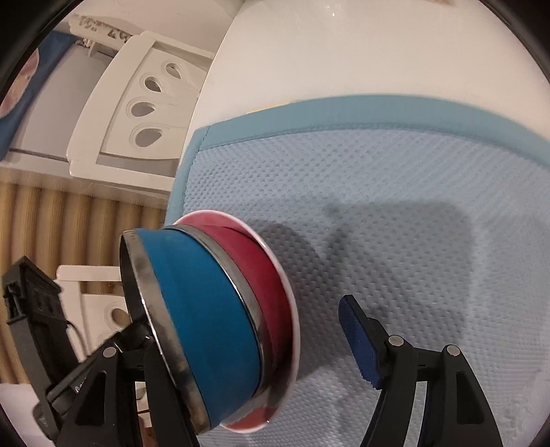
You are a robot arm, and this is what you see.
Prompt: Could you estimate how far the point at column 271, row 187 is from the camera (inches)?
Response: 6.7 inches

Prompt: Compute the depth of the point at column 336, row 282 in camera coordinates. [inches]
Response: 5.4 inches

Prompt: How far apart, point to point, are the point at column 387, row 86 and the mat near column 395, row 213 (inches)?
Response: 4.6 inches

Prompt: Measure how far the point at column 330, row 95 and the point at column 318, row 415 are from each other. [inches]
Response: 11.1 inches

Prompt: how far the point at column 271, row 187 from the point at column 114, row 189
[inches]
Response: 9.9 inches

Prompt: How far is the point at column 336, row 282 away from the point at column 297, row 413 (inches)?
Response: 5.1 inches

